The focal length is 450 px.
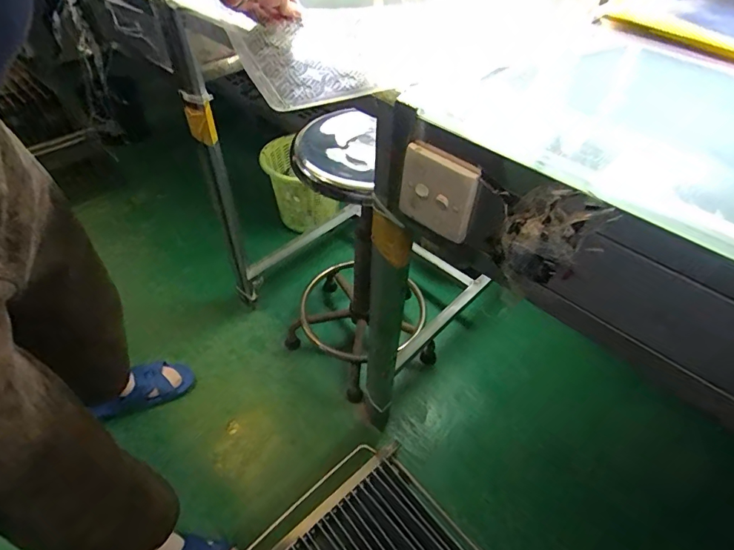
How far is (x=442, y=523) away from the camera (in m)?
0.69

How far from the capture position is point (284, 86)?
49.8 cm

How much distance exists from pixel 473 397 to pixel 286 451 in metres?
0.49

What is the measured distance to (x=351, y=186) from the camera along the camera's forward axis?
0.72 metres

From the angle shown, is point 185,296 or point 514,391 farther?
point 185,296

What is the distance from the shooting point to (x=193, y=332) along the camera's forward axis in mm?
1253

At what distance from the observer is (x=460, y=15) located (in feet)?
3.41

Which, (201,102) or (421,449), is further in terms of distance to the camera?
(421,449)

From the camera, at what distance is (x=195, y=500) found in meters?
0.89

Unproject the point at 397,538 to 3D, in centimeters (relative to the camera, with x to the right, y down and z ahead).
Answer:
(4.5, 38.9, 65.8)

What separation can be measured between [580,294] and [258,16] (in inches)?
21.85

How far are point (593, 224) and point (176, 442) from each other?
950mm

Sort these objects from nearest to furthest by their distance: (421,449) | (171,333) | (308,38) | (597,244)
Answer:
(597,244)
(421,449)
(308,38)
(171,333)

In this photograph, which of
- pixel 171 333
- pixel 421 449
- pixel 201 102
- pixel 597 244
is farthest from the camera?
pixel 171 333

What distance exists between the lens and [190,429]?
1015 mm

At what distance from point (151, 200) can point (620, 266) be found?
4.871 feet

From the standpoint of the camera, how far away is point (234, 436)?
102.8 cm

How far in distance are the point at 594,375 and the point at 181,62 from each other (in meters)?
1.12

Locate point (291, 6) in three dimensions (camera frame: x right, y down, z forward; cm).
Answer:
(-10.6, -37.8, 62.6)

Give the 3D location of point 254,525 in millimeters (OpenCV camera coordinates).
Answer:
(-222, 495, 880)

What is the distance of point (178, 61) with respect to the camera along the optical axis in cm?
79.2

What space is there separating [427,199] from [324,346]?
2.093 feet

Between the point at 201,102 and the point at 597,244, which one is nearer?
the point at 597,244
